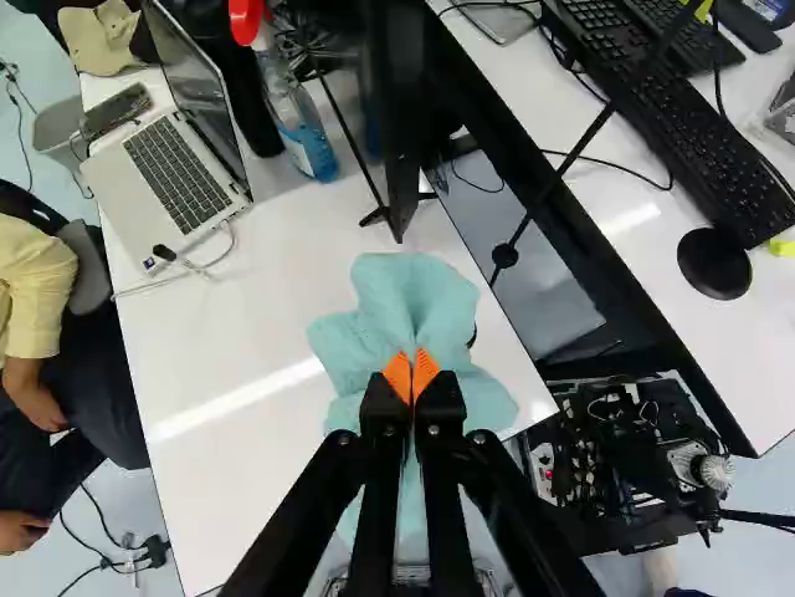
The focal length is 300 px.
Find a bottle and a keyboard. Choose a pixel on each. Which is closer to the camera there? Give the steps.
Bottle: at (299, 124), depth ~ 46.2 cm
Keyboard: at (180, 180), depth ~ 55.9 cm
Comparison: 46.2 < 55.9
Closer to the camera: bottle
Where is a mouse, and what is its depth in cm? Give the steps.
Location: (713, 261)
Edges: (685, 234), (743, 292)
Apparent size = sqrt((743 - 685)**2 + (292 - 234)**2) = 82 px
Actual size ~ 9.0 cm
Depth = focal length * actual size / apparent size = 300 * 9.0 / 82 = 32.9 cm
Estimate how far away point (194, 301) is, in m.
0.510
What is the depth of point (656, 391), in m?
1.035
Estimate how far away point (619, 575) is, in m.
1.034
